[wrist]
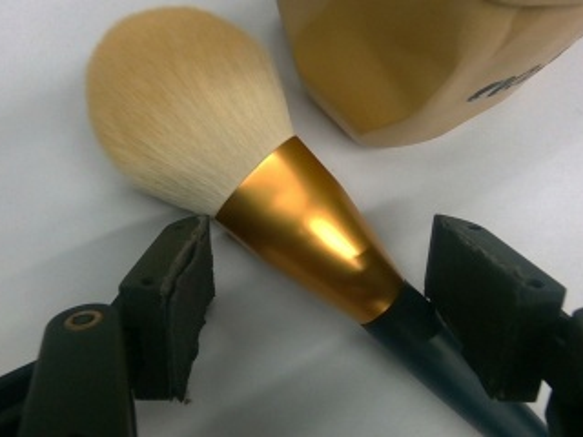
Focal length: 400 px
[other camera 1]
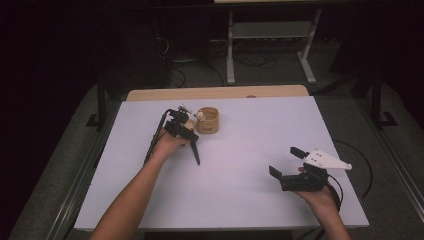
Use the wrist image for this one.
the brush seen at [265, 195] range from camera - 95mm
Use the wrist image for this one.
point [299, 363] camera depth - 111mm
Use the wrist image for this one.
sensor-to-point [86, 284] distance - 108mm
